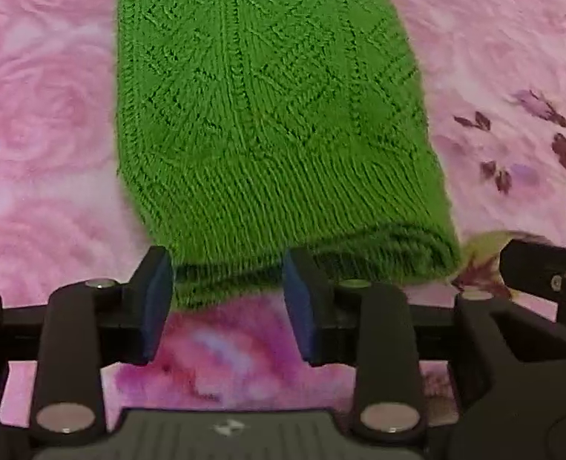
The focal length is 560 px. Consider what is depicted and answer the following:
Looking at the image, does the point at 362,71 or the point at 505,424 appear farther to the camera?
the point at 362,71

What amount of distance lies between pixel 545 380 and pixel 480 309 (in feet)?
0.085

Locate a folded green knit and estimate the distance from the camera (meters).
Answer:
(262, 98), 0.283 meters

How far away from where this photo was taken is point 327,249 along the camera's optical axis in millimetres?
253

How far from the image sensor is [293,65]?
0.980 feet

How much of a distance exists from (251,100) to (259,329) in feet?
0.386

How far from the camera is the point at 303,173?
264 millimetres

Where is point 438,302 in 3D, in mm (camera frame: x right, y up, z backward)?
(85, -41, -294)

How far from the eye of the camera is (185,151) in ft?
0.906

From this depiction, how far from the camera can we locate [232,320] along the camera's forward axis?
0.271 m

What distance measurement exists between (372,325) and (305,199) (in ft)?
0.547

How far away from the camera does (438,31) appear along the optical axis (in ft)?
1.437

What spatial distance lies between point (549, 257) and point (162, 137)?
7.78 inches

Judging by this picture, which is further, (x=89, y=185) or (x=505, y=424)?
(x=89, y=185)

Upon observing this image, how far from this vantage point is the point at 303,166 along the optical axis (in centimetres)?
26.6

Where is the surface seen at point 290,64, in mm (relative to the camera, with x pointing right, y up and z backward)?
(5, 92, -298)

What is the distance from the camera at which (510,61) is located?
1.413 ft

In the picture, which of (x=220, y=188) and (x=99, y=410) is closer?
(x=99, y=410)
